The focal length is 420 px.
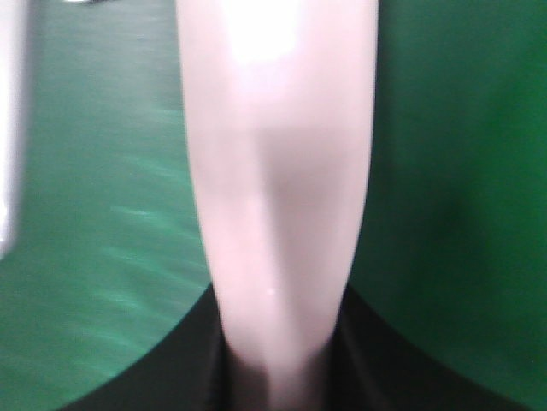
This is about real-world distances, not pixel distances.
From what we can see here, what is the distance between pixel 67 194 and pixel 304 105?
0.397 feet

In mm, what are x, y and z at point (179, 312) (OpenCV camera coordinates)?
(-42, 54, 186)

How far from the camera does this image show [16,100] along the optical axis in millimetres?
154

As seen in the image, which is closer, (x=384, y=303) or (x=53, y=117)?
(x=53, y=117)

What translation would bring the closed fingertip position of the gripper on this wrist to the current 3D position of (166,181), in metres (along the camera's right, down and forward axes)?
(-0.043, -0.034, 0.046)

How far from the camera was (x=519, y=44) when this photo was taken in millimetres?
154

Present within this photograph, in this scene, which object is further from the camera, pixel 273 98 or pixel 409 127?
pixel 409 127

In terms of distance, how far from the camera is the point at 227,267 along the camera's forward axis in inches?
3.66

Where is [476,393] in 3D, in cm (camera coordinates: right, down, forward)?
(2.9, 2.9, 6.1)

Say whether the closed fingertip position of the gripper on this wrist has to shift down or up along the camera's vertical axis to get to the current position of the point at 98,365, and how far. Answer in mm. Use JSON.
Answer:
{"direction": "down", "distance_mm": 50}

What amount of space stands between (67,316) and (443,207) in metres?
0.166

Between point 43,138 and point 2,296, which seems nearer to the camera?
point 43,138

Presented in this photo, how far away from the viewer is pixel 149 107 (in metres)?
0.157

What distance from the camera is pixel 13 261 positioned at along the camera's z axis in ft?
0.578

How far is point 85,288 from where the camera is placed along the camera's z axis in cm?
18.1

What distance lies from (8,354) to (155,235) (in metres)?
0.091

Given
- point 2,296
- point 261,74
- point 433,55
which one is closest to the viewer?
point 261,74

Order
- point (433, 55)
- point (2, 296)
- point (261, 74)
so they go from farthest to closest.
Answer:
point (2, 296)
point (433, 55)
point (261, 74)

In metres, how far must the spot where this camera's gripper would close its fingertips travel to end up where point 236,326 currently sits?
0.030

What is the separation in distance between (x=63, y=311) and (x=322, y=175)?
15.0cm

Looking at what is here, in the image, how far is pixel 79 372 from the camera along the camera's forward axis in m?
0.195

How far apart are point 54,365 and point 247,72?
178 millimetres

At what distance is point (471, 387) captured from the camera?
0.063 metres

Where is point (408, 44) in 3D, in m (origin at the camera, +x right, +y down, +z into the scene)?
(0.048, -0.053, 0.154)

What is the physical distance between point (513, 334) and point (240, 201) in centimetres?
14.7

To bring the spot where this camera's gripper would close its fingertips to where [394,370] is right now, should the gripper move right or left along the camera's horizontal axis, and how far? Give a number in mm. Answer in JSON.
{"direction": "right", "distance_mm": 19}

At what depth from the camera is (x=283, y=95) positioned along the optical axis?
8.5 cm
